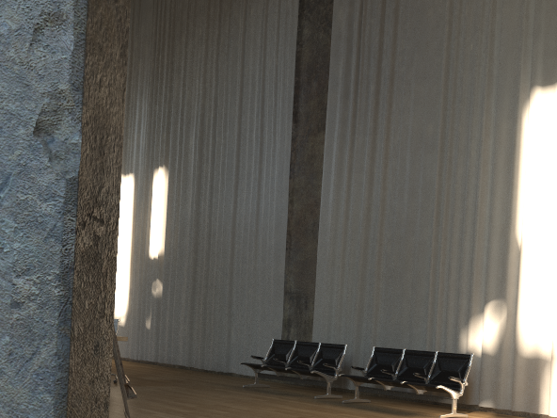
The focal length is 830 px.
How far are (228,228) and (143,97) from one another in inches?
191

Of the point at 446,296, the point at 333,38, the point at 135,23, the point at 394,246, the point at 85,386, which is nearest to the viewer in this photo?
the point at 85,386

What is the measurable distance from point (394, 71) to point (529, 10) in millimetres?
2477

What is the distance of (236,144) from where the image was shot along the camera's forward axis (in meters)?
16.6

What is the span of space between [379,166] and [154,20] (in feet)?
27.6

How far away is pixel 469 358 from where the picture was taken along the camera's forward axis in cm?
1064

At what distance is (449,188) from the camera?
1230cm

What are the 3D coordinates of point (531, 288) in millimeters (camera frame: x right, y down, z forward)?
(3375, 1056, 10951)

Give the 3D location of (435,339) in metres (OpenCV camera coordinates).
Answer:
(2.31, 1.91, 12.02)

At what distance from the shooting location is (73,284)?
1.67 m

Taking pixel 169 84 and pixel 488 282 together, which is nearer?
pixel 488 282

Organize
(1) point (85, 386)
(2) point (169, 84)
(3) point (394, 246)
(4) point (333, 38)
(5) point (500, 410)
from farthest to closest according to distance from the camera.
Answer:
(2) point (169, 84) > (4) point (333, 38) > (3) point (394, 246) > (5) point (500, 410) > (1) point (85, 386)

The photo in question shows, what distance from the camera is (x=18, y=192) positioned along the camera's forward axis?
1.68 m

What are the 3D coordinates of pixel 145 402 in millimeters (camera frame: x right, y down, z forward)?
(-1687, 2430, 10245)

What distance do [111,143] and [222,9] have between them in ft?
53.4

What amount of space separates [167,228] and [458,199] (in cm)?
798

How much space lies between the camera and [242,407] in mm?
10291

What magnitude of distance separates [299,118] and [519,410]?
703 cm

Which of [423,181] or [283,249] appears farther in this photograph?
[283,249]

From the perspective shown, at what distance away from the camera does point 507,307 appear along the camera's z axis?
11165mm

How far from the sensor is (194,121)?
59.1 feet

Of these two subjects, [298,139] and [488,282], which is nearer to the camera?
[488,282]

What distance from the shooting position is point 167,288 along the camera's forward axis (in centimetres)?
1808
